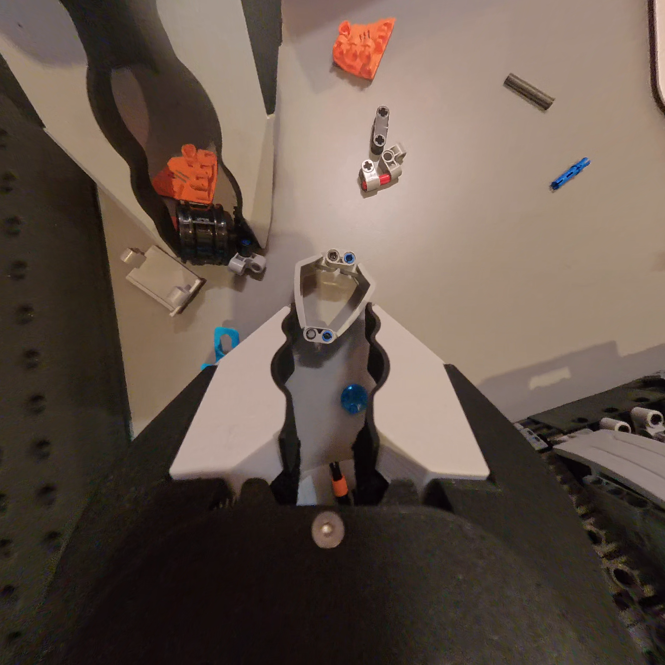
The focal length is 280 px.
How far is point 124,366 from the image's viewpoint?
0.518ft

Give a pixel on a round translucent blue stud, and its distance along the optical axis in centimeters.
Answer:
(353,398), 16.0 centimeters

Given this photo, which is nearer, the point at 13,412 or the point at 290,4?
the point at 13,412

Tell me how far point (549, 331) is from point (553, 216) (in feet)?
0.228

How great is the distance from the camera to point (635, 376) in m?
0.171

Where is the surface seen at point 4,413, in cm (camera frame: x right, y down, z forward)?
(-15.7, 3.9, 13.5)

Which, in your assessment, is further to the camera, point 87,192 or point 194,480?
point 87,192

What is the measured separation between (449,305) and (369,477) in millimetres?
109

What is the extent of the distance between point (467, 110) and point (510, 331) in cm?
13.5

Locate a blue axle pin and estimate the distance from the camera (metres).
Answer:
(569,173), 0.169 metres

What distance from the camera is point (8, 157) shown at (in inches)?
5.46

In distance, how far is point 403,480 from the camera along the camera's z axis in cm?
6.0

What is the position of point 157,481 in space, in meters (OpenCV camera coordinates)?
(-0.037, 0.032, 0.060)

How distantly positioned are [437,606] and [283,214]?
17.0 cm

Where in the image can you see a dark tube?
[529,91]

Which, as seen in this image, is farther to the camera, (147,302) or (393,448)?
(147,302)

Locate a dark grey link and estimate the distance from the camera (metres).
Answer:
(379,129), 0.161 metres

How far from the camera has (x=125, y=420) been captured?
0.154 m

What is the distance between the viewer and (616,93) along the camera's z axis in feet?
0.577

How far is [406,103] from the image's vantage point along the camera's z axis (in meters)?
0.170

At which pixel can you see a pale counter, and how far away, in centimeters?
(469, 252), 16.9 centimeters

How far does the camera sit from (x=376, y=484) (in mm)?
158
